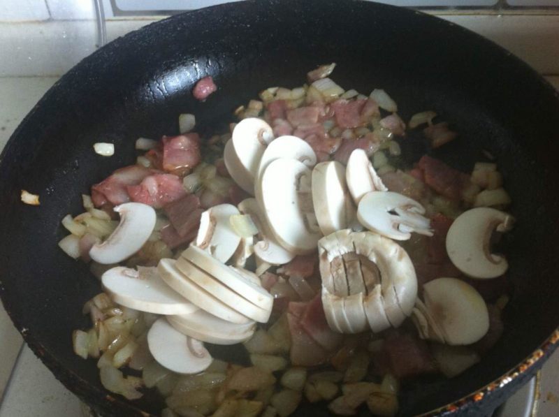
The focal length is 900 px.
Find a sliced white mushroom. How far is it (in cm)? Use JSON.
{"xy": [221, 291], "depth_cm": 37.8}
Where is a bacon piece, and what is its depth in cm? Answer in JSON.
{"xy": [119, 185], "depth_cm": 45.5}
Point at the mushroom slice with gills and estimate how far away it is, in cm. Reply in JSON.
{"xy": [144, 291], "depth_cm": 39.5}
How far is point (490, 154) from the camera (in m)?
0.452
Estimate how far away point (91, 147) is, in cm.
46.4
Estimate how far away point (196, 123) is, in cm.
48.7
